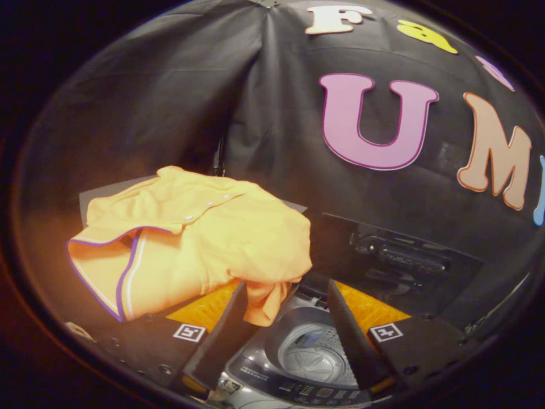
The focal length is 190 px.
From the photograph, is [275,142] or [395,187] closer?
[395,187]

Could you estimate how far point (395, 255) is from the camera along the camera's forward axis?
241 millimetres

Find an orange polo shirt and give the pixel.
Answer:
[187, 239]

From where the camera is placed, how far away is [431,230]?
13.59 inches

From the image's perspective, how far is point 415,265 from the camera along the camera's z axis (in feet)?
0.73

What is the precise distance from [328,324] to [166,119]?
67.8 cm

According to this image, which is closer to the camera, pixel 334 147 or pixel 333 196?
pixel 334 147

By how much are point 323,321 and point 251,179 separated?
500 millimetres

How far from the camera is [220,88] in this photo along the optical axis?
1.492 ft

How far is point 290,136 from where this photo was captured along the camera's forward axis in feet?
1.70

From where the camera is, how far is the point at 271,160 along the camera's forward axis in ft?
1.89

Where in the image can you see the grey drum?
(314, 354)

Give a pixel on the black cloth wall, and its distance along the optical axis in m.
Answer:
(181, 102), 0.402 m

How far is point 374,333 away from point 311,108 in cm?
55.5

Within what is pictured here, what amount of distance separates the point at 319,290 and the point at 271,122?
541mm

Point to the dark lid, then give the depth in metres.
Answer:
(402, 258), 0.234 metres

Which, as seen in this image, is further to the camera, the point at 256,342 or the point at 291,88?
the point at 291,88

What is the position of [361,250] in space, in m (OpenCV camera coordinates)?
(0.150, 0.090, 0.282)

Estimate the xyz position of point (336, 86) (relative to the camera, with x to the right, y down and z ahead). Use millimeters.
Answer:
(158, -367, 377)

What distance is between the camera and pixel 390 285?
26.6 cm

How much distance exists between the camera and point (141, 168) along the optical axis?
407mm
